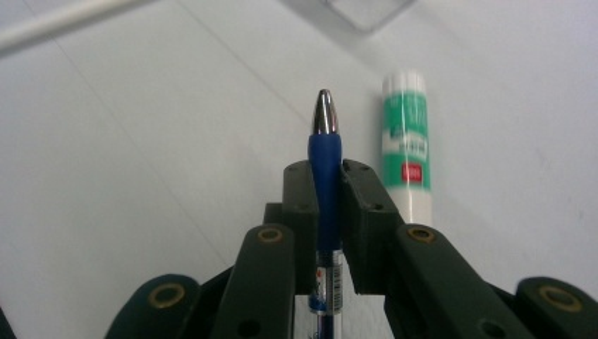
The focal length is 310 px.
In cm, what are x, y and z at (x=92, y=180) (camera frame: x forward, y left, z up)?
(19.1, 12.9, -0.6)

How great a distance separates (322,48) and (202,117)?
0.096 m

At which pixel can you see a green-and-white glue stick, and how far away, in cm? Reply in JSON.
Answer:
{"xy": [405, 141], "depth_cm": 16.1}

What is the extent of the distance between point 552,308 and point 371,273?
0.035 m

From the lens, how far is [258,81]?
0.686ft

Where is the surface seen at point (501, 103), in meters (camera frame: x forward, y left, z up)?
(0.193, -0.130, 0.042)

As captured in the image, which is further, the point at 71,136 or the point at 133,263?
the point at 71,136

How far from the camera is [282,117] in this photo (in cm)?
19.8

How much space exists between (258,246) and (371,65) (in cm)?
17.7

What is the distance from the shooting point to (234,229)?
175 mm

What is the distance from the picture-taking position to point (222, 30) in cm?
22.7

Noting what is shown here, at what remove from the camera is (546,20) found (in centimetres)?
21.3

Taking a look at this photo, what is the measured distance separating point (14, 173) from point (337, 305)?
223 mm

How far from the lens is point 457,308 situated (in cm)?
5.0

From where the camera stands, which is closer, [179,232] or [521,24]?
[179,232]

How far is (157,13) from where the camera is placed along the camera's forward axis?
23.7cm

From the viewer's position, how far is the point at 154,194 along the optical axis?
18.6 centimetres

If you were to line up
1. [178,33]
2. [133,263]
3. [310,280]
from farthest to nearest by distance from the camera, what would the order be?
[178,33] → [133,263] → [310,280]
